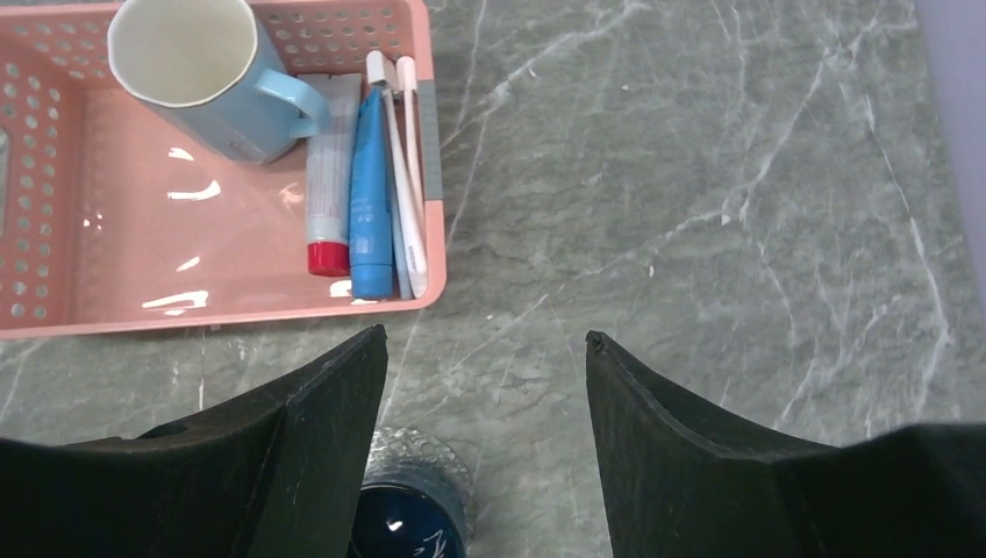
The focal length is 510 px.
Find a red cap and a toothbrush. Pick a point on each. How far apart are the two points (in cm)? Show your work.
Red cap: at (327, 252), depth ≈ 35.0 cm
Toothbrush: at (381, 72), depth ≈ 36.1 cm
Difference across the image ≈ 13.5 cm
Depth difference = 36.1 − 35.0 = 1.1 cm
Distance = √(difference across the image² + depth difference²) = √(13.5² + 1.1²) = 13.5 cm
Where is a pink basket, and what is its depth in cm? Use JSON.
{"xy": [152, 241], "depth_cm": 37.5}
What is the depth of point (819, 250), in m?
0.40
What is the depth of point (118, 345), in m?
0.36
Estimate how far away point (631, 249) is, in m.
0.39
